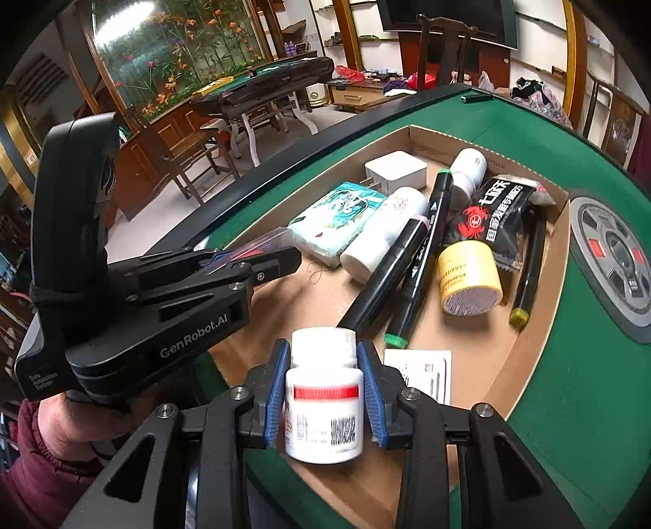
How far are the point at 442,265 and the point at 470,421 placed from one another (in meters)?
0.10

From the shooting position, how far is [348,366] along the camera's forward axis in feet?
0.34

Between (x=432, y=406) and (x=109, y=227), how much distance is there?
131.41 inches

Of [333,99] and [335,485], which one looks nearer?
[335,485]

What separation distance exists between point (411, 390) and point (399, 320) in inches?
2.42

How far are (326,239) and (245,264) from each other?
0.232ft

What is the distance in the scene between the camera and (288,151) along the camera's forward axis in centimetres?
31.2

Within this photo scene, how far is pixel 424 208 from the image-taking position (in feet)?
0.53

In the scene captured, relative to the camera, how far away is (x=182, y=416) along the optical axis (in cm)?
6.7

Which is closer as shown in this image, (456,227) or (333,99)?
(456,227)

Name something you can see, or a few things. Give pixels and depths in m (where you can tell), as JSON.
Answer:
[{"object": "round control panel", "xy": [614, 261]}, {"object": "white card", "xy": [419, 374], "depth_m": 0.100}, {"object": "yellow jar", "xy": [468, 277], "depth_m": 0.118}, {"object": "shallow cardboard box", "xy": [541, 326]}, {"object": "black snack packet", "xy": [496, 220], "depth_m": 0.136}, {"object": "red band", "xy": [326, 392]}]

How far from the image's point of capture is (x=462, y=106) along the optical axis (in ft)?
1.13

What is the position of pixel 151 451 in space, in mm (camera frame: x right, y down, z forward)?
(-52, 52, 49)

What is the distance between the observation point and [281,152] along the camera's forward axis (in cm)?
31.6

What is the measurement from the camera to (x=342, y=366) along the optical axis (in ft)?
0.33

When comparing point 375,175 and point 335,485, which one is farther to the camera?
point 375,175

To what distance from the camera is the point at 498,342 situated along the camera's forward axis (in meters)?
0.13

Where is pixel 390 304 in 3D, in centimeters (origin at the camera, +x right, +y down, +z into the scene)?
(4.4, 1.5, 15.5)
